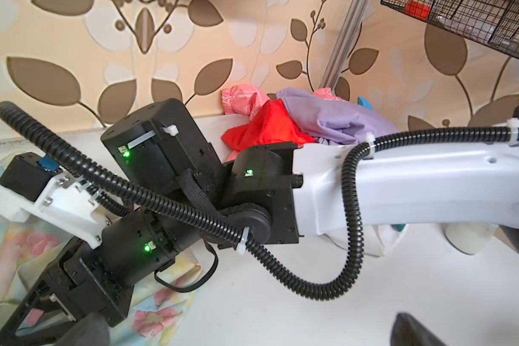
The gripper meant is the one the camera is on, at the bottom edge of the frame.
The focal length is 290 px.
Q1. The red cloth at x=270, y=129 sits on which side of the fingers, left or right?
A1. right

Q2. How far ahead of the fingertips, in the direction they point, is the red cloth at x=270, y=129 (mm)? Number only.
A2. 432

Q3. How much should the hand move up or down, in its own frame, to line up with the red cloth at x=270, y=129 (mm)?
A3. down by 89

